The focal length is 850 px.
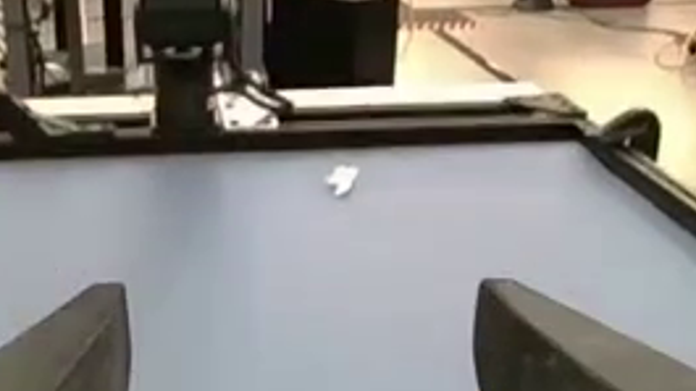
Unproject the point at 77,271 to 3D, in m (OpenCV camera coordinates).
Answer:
(-0.183, 0.051, 0.559)

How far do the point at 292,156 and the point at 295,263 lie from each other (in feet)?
0.650

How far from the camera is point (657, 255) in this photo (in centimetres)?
62.1

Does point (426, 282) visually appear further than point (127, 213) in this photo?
No

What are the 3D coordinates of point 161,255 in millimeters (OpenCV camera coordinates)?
(-131, 42, 585)

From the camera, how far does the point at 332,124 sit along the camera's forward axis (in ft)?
2.634

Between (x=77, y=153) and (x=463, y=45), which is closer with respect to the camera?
(x=77, y=153)

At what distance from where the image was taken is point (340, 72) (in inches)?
113.59

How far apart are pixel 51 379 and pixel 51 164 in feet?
2.292

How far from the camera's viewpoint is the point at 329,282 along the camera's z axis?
1.845ft

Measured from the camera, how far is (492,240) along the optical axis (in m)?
0.631

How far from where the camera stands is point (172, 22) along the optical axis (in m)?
0.690

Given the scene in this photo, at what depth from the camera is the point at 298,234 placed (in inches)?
24.61

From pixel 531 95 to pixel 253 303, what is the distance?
1.516 ft

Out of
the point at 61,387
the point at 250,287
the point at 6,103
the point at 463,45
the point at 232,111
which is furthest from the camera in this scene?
the point at 463,45

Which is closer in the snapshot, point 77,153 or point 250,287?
point 250,287

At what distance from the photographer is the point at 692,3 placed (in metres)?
4.883

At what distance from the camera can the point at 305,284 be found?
557 mm

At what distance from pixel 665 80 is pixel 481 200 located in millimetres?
3584

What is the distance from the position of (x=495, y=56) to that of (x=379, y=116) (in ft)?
11.275

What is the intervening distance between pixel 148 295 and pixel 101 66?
271.7cm

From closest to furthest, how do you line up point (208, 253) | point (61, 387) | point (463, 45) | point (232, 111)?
1. point (61, 387)
2. point (208, 253)
3. point (232, 111)
4. point (463, 45)

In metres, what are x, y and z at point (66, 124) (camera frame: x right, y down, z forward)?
(-0.252, -0.064, 0.739)
